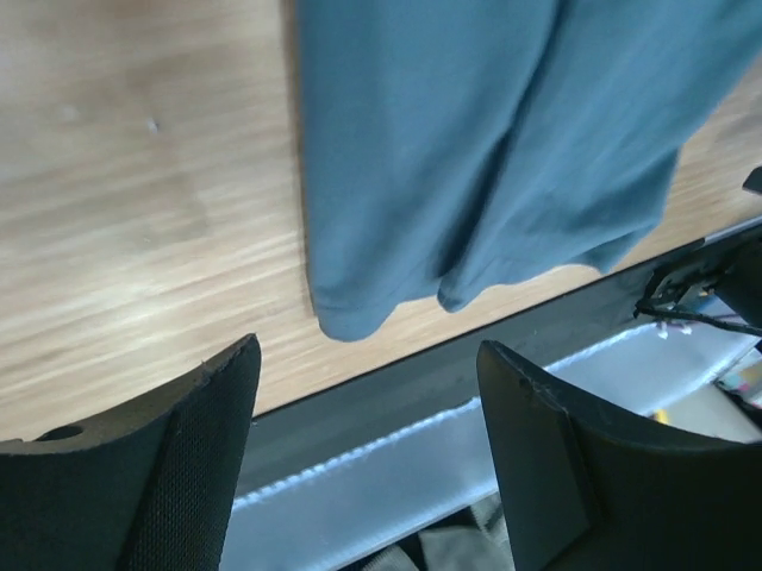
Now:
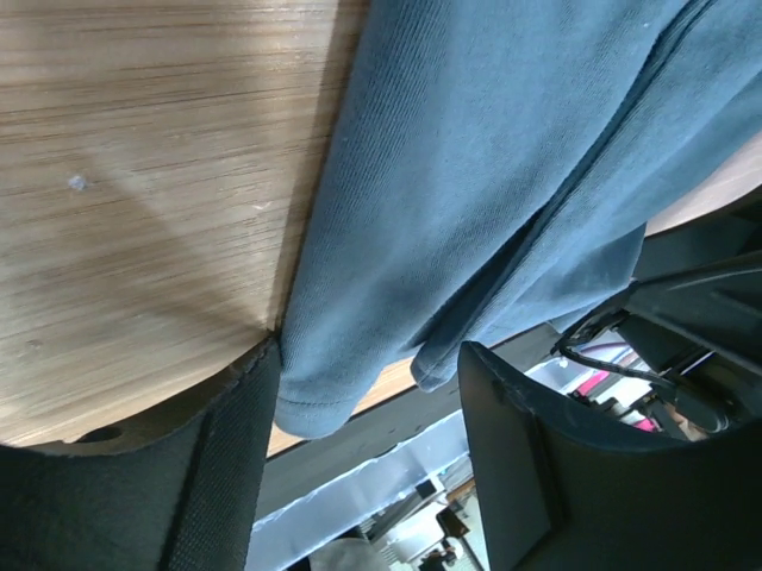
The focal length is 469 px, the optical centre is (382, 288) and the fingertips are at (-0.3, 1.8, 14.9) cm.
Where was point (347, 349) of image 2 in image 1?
[361, 261]
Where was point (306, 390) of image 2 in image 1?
[335, 296]
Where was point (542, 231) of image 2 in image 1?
[508, 155]
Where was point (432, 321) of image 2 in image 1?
[441, 246]
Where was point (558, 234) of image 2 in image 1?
[524, 156]
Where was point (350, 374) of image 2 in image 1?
[366, 282]
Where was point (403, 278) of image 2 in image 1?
[390, 199]
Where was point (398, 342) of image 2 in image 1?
[402, 254]
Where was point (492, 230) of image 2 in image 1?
[459, 155]
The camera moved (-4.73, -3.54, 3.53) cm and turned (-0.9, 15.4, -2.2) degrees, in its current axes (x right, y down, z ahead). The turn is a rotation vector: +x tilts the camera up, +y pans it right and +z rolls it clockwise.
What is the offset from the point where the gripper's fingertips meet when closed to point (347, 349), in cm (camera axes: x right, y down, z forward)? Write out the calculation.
In image 1: (361, 261)
Lens distortion: small
Without the rotation = (361, 261) rotated by (0.9, -15.4, 2.2) degrees = (231, 249)
Shift in x = 231 - 347 = -116 px
Pixels from centre = 231 - 382 = -151 px
Depth = (focal length * move right - pixels from centre * move ahead) / shift = (469 * (-4.73) - (-151) * 3.53) / (-116) = (-2218.37 - (-533.03)) / (-116) = -1685.34 / (-116) = 14.5 cm
Right of the camera = (x - centre x) * depth / focal length = (347 - 382) * 14.5 / 469 = -1.1 cm
Down from the camera = (y - centre y) * depth / focal length = (349 - 288) * 14.5 / 469 = 1.9 cm
Offset = (right, down, depth) - fingertips = (-1.1, 1.9, 14.5) - (-0.3, 1.8, 14.9) = (-0.8, 0.1, -0.4) cm
Would closing now pinch that exact spot? yes
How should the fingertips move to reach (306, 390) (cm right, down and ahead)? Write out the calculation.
In image 1: (335, 296)
Lens distortion: small
Without the rotation = (335, 296) rotated by (0.9, -15.4, 2.2) degrees = (201, 284)
Shift in y = 284 - 390 = -106 px
Pixels from centre = 284 - 288 = -4 px
Depth = (focal length * move down - pixels from centre * move ahead) / shift = (469 * (-3.54) - (-4) * 3.53) / (-106) = (-1660.26 - (-14.12)) / (-106) = -1646.14 / (-106) = 15.5 cm
Right of the camera = (x - centre x) * depth / focal length = (306 - 382) * 15.5 / 469 = -2.5 cm
Down from the camera = (y - centre y) * depth / focal length = (390 - 288) * 15.5 / 469 = 3.4 cm
Offset = (right, down, depth) - fingertips = (-2.5, 3.4, 15.5) - (-0.3, 1.8, 14.9) = (-2.2, 1.6, 0.6) cm
Would closing now pinch that exact spot? maybe
